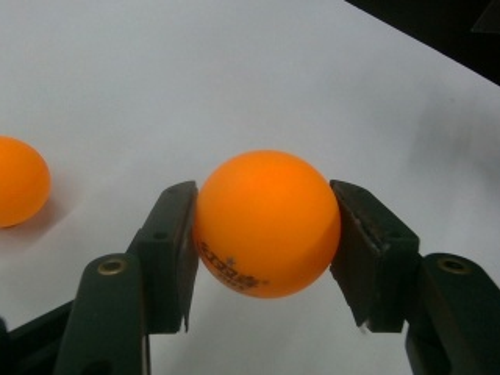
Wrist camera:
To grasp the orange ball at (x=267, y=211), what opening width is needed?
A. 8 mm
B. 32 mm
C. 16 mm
B
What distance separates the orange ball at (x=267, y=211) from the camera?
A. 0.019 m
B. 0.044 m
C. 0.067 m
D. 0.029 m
C
